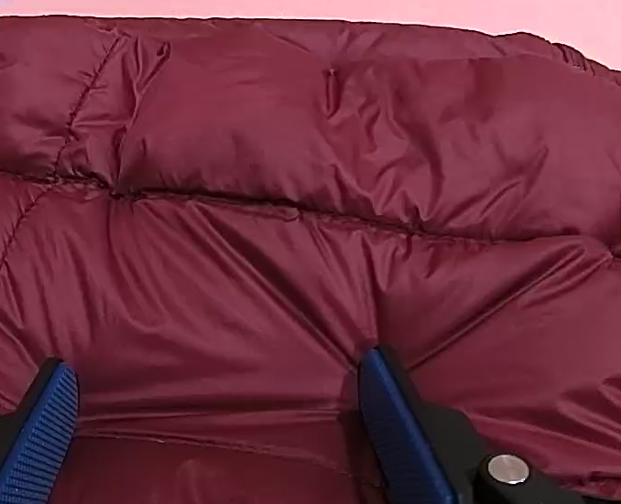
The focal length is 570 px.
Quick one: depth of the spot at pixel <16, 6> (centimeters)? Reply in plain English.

Maybe 29.1 cm.

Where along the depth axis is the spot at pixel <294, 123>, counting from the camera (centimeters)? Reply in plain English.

Roughly 13.8 cm.

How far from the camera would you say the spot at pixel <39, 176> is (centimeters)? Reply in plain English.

Roughly 13.9 cm from the viewpoint.

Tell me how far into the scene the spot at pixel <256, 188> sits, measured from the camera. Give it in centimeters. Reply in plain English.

About 13.3 cm.

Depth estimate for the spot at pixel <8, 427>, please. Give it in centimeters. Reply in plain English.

Looks like 8.0 cm.

